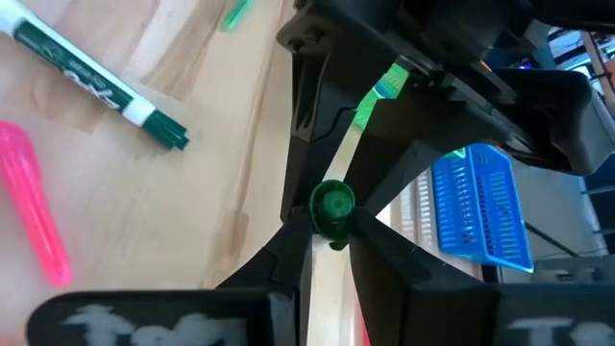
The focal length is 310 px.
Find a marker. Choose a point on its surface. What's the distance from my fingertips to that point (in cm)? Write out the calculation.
Where the fingertips would meet: pixel (336, 223), depth ≈ 10.9 cm
Marker: pixel (22, 25), depth ≈ 16.5 cm
Ahead = object depth − fingertip depth = 16.5 − 10.9 = 5.6 cm
Right of the fingertips ≈ -16.0 cm
Down from the fingertips ≈ -9.5 cm
Total distance = √(ahead² + right² + down²) = √(5.6² + (-16.0)² + (-9.5)²) = 19.4 cm
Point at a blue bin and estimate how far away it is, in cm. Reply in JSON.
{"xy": [479, 215], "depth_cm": 32.6}
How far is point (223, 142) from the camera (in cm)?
23.5
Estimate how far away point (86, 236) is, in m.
0.166
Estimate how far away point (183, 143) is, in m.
0.202
